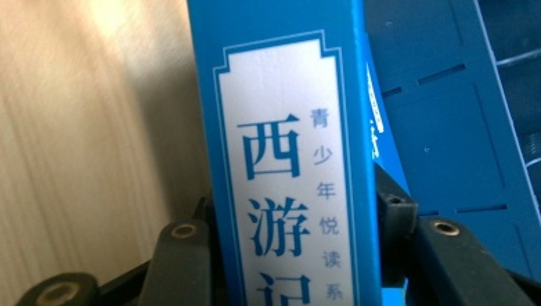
(1) Tell me how far into the scene pixel (273, 143) sits, measured from the camera.
Solution: 6.0 cm
(2) Camera distance of pixel (512, 198)?
Solution: 16.2 cm
(3) Using depth, how far is pixel (309, 198) from pixel (273, 143)?
Solution: 1.3 cm
